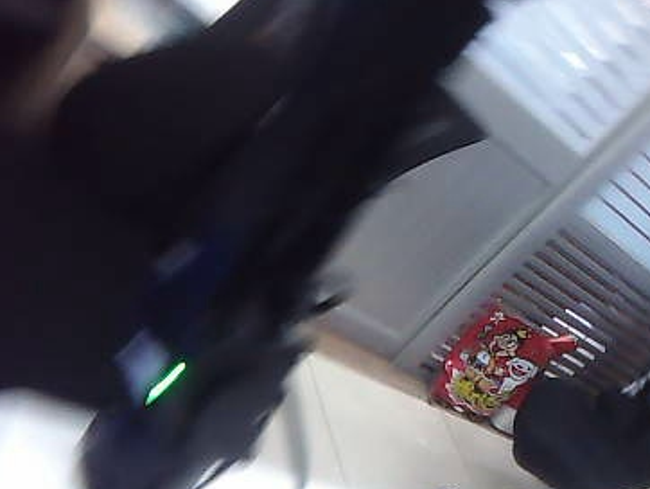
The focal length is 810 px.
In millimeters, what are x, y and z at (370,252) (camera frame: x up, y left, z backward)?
(-19, -109, -1961)

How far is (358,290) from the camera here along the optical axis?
2015 millimetres

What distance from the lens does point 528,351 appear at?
2.176 meters

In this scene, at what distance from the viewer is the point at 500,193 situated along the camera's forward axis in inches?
74.83

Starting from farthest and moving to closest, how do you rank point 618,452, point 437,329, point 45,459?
point 437,329 > point 618,452 > point 45,459

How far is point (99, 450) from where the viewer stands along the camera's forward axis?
40.5 centimetres

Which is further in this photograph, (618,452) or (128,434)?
(618,452)

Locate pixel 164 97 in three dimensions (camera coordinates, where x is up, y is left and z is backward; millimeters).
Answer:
(181, 198, -1079)

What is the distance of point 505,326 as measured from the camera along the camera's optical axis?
2.122m

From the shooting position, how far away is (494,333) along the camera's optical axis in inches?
84.01

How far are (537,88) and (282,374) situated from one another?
1510mm

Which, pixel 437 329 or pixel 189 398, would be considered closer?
pixel 189 398

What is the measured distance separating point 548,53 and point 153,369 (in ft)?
5.024

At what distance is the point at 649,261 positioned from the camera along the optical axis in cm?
203.2

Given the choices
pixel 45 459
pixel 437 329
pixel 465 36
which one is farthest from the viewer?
pixel 437 329

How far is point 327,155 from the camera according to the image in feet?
1.077

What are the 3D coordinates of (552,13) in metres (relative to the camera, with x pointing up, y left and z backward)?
(0.477, -0.469, -1.687)

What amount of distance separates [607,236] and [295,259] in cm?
178.6

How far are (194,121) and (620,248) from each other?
131.5 centimetres

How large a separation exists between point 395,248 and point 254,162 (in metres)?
1.616

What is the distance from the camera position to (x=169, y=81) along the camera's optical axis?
1.077 m

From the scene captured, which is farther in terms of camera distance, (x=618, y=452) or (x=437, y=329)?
(x=437, y=329)

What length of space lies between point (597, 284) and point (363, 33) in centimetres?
189.6
